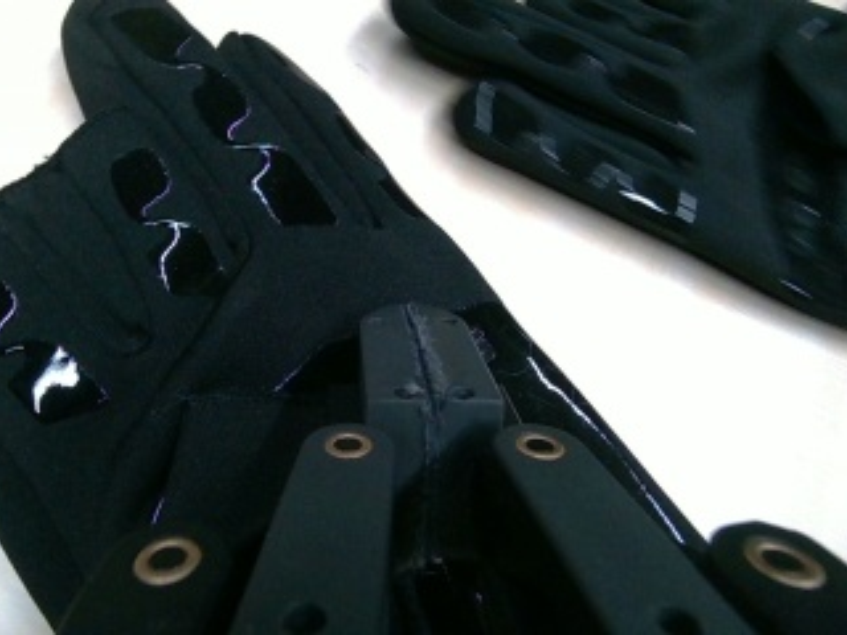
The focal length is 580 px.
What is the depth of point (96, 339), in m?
0.094
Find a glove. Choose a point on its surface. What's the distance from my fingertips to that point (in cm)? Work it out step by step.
Where the fingertips would meet: at (406, 355), depth ≈ 11.4 cm
Glove: at (117, 326), depth ≈ 9.6 cm
Ahead = object depth − fingertip depth = 9.6 − 11.4 = -1.8 cm
Right of the fingertips ≈ -5.0 cm
Down from the fingertips ≈ -0.6 cm
Distance = √(ahead² + right² + down²) = √((-1.8)² + (-5.0)² + (-0.6)²) = 5.3 cm
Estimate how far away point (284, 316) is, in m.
0.100
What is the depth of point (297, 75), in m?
0.134
